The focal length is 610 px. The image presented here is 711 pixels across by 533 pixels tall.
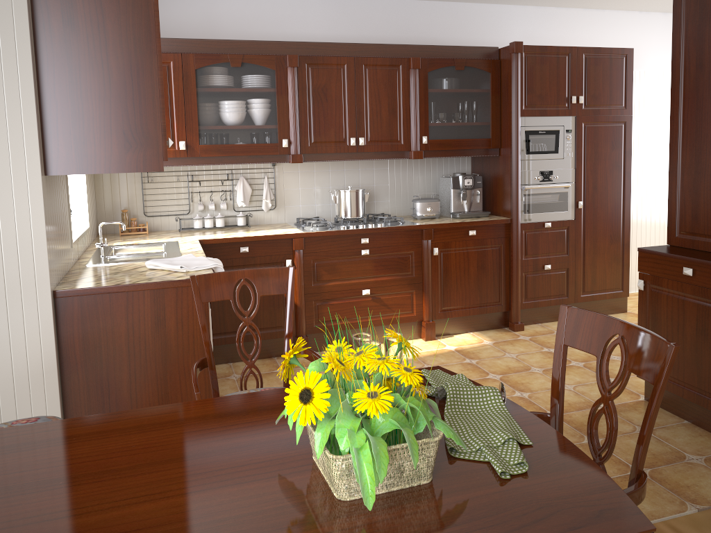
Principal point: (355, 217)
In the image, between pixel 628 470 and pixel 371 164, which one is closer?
pixel 628 470

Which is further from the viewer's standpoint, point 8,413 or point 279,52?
point 279,52

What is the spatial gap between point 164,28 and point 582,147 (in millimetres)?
3087

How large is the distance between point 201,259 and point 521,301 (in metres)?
2.56

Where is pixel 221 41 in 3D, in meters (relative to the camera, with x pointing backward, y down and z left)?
(-3.82, -1.09, 0.83)

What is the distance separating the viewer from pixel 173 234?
158 inches

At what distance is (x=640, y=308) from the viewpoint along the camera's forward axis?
3076 millimetres

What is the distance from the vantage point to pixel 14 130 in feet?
7.22

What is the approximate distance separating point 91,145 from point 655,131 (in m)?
4.79

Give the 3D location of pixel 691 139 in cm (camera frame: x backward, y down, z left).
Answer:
(-292, -37, -160)

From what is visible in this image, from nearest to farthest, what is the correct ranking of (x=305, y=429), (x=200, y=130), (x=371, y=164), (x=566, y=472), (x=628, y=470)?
1. (x=566, y=472)
2. (x=305, y=429)
3. (x=628, y=470)
4. (x=200, y=130)
5. (x=371, y=164)

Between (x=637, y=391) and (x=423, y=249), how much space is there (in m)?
1.56

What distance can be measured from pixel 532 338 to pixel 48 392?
3.06 m

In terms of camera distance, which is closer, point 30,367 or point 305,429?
point 305,429

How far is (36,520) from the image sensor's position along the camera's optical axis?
3.12ft

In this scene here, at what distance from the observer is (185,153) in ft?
12.4

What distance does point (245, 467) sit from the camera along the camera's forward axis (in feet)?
3.60

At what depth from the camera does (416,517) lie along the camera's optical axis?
0.93m

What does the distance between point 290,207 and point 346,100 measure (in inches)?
36.1

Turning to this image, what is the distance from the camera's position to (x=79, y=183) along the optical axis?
3.57 meters

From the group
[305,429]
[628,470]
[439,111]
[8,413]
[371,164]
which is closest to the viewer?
[305,429]

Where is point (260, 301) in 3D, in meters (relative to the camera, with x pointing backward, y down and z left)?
(-3.90, 0.54, 0.60)

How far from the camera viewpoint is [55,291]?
2.37 meters
